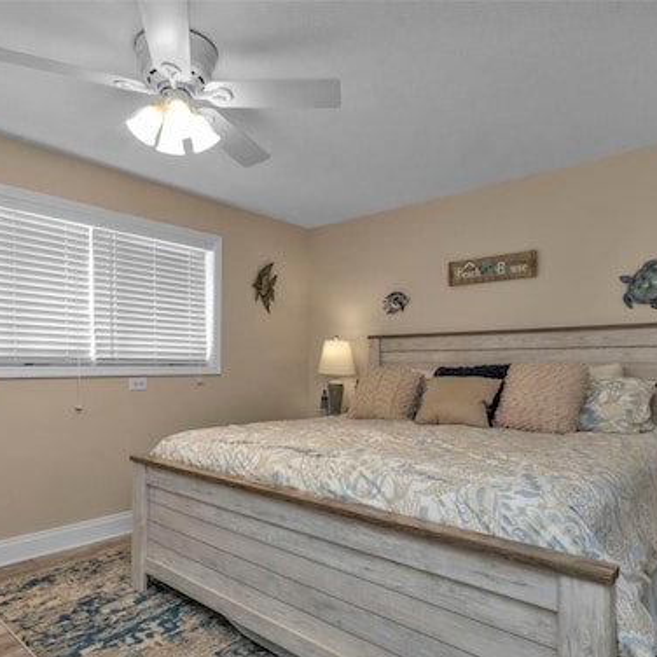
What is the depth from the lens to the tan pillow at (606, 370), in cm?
295.3
